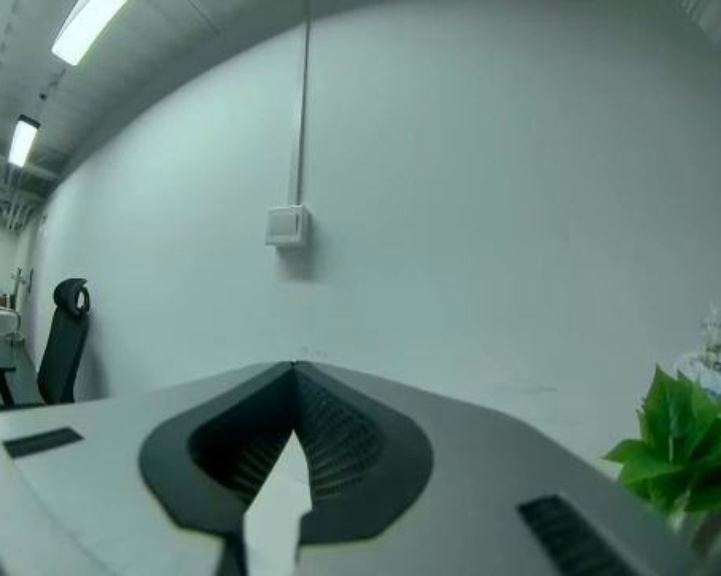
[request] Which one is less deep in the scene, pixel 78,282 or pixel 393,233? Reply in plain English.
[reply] Comparing pixel 78,282 with pixel 393,233, the nearer to the camera is pixel 393,233.
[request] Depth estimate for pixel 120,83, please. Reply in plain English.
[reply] The range from the camera to pixel 120,83 is 30.5 in.
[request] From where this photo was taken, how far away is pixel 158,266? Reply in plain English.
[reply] The camera is separated from pixel 158,266 by 24.7 in.
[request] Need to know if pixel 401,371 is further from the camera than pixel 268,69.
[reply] No
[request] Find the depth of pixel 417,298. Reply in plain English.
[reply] The photo places pixel 417,298 at a depth of 18.1 in.
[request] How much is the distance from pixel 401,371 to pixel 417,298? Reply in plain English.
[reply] The Euclidean distance from pixel 401,371 to pixel 417,298 measures 5.5 in.
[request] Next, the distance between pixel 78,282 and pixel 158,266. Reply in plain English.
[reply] Pixel 78,282 and pixel 158,266 sit about 21.8 in from each other.
